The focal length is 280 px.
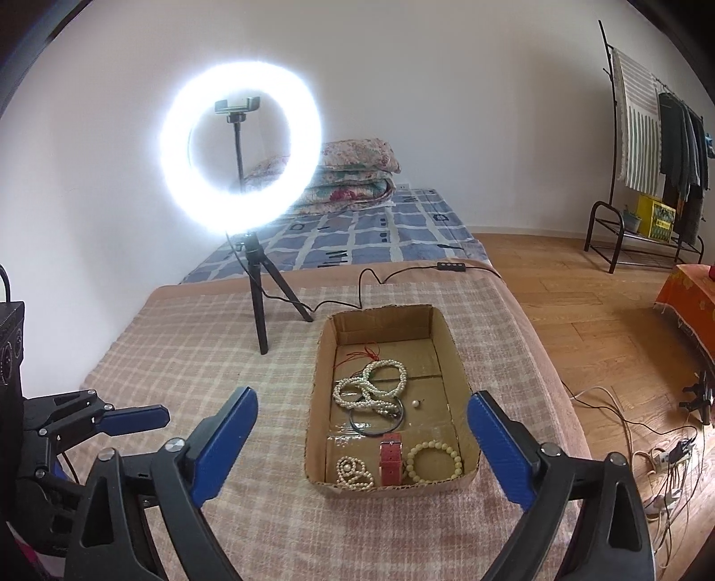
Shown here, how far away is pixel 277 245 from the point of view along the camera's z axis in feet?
3.01

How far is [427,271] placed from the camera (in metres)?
0.63

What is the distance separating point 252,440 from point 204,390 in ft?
0.47

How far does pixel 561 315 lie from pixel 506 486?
1164 mm

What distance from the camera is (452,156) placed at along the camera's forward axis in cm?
141.1

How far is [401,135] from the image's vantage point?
1.37 meters

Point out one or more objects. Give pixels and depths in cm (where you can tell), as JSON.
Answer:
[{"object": "thin red cord", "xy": [364, 354]}, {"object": "soft woven blanket", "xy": [188, 358], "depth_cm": 45.9}, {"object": "single loose pearl", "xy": [416, 403], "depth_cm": 33.3}, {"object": "long pearl strand", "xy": [371, 389]}]

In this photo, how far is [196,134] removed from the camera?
79.7cm

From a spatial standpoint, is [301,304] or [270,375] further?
[301,304]

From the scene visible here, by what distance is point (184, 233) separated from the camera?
838 millimetres

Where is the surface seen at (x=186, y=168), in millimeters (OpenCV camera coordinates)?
(-279, -229, 334)

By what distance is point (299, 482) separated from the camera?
0.878 ft

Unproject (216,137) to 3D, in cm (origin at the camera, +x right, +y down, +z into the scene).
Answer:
(-64.6, -78.6, 93.6)

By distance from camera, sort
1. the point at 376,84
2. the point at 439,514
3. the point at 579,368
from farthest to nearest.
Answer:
1. the point at 376,84
2. the point at 579,368
3. the point at 439,514

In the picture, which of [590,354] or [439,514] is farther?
[590,354]

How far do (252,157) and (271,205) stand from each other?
1.26m

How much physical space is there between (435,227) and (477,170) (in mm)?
883

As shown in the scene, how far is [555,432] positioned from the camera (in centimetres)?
25.3
